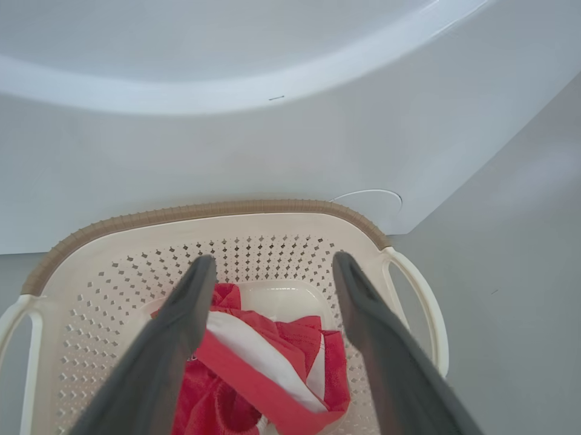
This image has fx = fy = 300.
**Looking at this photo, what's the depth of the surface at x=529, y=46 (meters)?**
0.183 meters or so.

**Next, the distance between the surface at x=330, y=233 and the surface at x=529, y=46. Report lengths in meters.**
They're about 0.199 meters apart.

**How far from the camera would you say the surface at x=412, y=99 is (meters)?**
The surface at x=412, y=99 sits about 0.207 meters away.

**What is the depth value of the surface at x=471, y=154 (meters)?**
It's 0.273 meters away.

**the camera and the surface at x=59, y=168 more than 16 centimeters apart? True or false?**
true

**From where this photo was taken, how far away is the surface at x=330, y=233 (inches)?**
11.6 inches from the camera.

